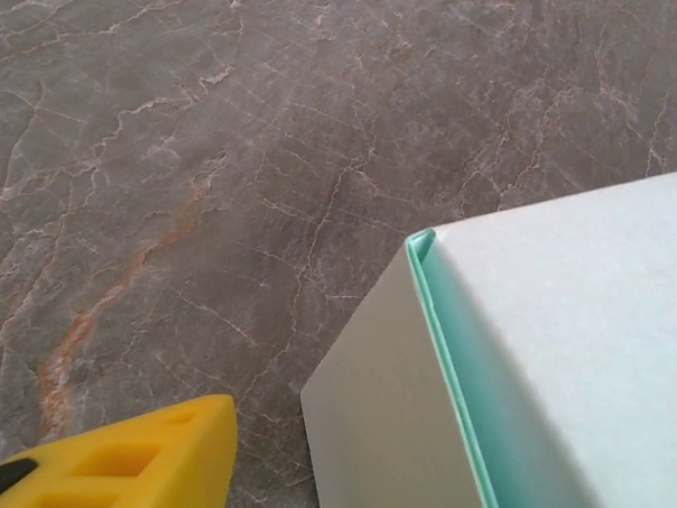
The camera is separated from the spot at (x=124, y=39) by 17.1 centimetres.
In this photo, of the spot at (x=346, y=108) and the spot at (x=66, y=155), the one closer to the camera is the spot at (x=66, y=155).
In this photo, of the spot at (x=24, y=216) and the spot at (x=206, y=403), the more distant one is the spot at (x=24, y=216).
